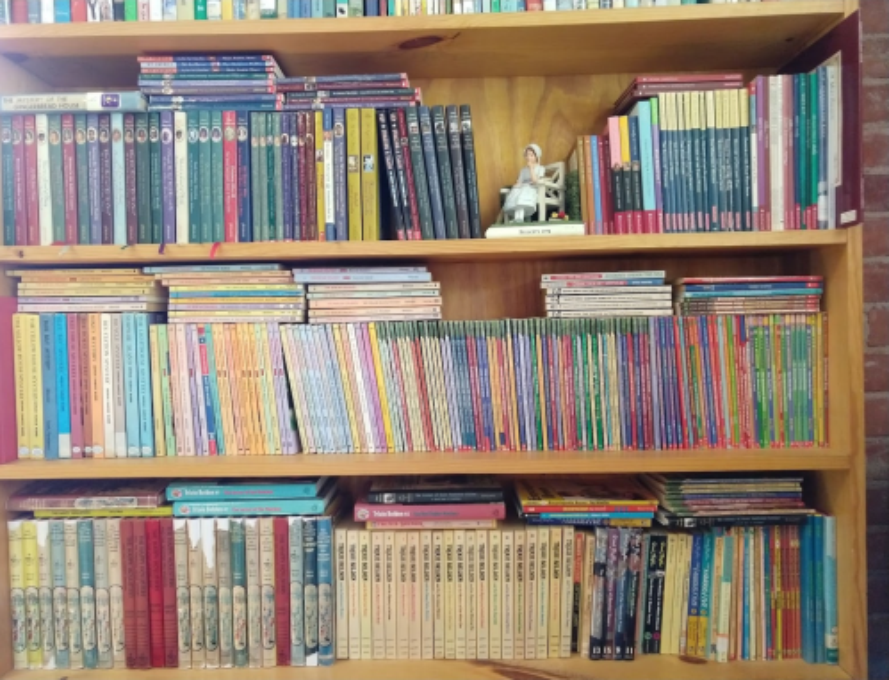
### Determine the distance from the black book at 435,490 to the white book at 180,590. Answer in a sentence.
The direct distance between the black book at 435,490 and the white book at 180,590 works out to 0.37 m.

### What is the depth value of the spot at 827,136? Answer in a sentence.
The spot at 827,136 lies at roughly 1.35 m from the camera.

### how far apart the pink book at 426,511 and the spot at 246,226
Answer in a sentence.
The straight-line distance between the pink book at 426,511 and the spot at 246,226 is 0.45 m.

### what depth is the red book at 282,590 at
Answer in a sentence.
Seen from the camera, the red book at 282,590 lies at a depth of 1.40 m.

